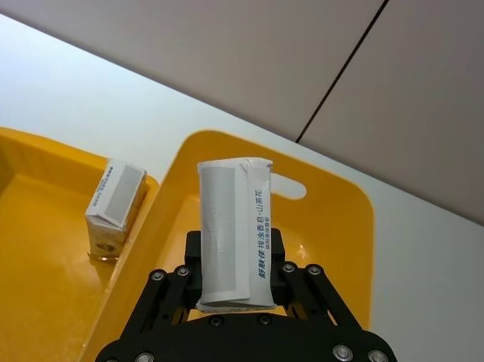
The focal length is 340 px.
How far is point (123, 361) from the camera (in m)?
0.110
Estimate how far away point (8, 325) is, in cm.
31.1
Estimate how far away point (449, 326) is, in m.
0.417
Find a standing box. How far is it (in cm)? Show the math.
Pixel: (115, 203)
Edges: (90, 201), (134, 219)
Span in pixels = sqrt((134 - 90)**2 + (219 - 201)**2) = 48 px
Actual span ~ 3.8 cm
Distance from the camera = focal length * actual span / span in pixels = 340 * 3.8 / 48 = 26.9 cm
